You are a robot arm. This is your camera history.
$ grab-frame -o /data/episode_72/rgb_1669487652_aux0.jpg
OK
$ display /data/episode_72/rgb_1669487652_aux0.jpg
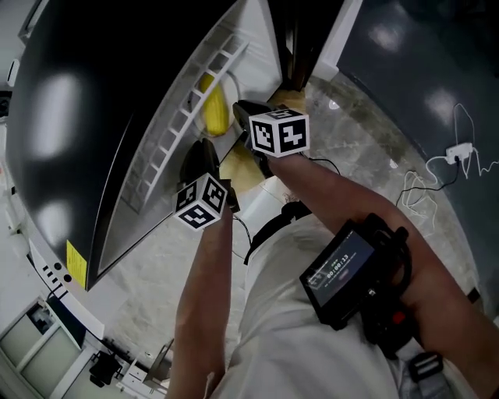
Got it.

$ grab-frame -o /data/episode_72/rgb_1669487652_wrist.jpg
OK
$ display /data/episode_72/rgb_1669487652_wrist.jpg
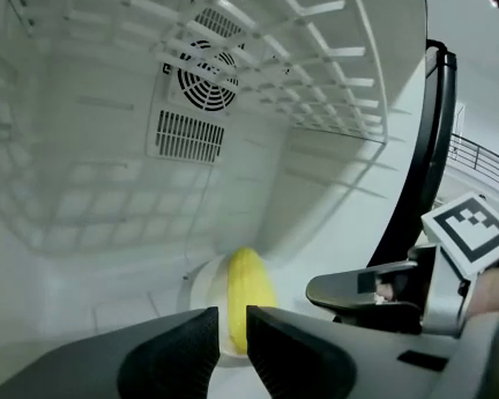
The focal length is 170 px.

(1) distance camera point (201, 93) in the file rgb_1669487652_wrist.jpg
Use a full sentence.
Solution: The camera is separated from point (201, 93) in the file rgb_1669487652_wrist.jpg by 176 mm.
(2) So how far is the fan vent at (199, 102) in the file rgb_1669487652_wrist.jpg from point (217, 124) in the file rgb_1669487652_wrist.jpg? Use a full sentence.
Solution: The Euclidean distance from the fan vent at (199, 102) in the file rgb_1669487652_wrist.jpg to point (217, 124) in the file rgb_1669487652_wrist.jpg measures 42 mm.
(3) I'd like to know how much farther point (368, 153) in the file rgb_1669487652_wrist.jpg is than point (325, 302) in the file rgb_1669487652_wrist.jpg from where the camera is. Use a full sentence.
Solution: The offset in depth of point (368, 153) in the file rgb_1669487652_wrist.jpg relative to point (325, 302) in the file rgb_1669487652_wrist.jpg is 91 mm.
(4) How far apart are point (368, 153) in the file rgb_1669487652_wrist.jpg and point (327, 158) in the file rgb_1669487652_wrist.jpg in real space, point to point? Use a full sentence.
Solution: Measured in 3D, the distance from point (368, 153) in the file rgb_1669487652_wrist.jpg to point (327, 158) in the file rgb_1669487652_wrist.jpg is 61 mm.
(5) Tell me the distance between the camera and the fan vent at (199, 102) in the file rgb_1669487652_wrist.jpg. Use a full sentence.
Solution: Measured from the camera, the fan vent at (199, 102) in the file rgb_1669487652_wrist.jpg is 180 mm away.
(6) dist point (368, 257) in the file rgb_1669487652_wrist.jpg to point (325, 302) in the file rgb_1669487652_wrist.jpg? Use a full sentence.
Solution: The distance from point (368, 257) in the file rgb_1669487652_wrist.jpg to point (325, 302) in the file rgb_1669487652_wrist.jpg is 138 mm.
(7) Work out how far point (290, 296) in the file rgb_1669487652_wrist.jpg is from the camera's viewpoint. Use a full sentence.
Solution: The distance from the camera to point (290, 296) in the file rgb_1669487652_wrist.jpg is 231 mm.
